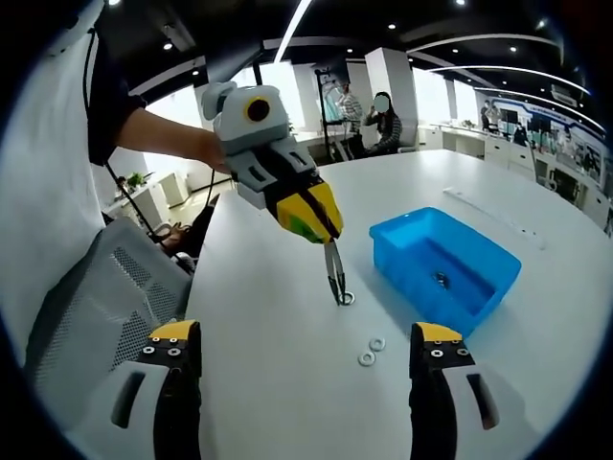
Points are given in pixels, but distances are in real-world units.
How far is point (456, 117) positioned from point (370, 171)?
224.87 inches

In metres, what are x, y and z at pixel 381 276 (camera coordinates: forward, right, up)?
(0.236, 0.091, -0.052)

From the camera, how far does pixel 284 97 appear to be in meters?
3.418

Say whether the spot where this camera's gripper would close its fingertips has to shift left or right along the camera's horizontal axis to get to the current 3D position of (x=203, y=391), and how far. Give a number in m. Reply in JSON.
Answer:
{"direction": "left", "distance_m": 0.105}

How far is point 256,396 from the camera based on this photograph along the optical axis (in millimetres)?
131

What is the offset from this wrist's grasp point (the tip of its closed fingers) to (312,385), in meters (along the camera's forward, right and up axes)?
(0.012, 0.000, -0.067)

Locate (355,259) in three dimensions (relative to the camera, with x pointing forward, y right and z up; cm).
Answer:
(27.3, 6.6, -3.5)

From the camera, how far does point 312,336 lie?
183 millimetres

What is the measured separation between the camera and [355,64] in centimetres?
323.9

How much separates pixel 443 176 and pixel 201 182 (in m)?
4.522

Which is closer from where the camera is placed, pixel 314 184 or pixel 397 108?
pixel 314 184

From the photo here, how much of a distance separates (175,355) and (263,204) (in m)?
0.134

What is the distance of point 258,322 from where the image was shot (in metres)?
0.206

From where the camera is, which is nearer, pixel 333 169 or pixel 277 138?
pixel 277 138

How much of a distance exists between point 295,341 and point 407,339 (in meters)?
0.109

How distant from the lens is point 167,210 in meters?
2.902

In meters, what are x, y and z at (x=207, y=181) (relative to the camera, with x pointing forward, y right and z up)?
(3.972, -2.212, 1.157)

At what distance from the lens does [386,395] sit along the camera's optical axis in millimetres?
116

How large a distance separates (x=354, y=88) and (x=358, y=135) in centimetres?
240.5

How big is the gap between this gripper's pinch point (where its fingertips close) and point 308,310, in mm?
90

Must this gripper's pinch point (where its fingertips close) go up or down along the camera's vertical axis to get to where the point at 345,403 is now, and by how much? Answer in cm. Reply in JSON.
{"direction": "down", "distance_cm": 7.4}

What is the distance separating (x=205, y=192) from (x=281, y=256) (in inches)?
168.65

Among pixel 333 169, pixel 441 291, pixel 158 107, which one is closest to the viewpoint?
pixel 441 291

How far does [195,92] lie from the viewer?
3.024 meters

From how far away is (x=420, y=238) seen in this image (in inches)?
10.53

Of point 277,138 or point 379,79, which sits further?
point 379,79

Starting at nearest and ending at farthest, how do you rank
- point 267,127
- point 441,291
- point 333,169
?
point 441,291 → point 267,127 → point 333,169
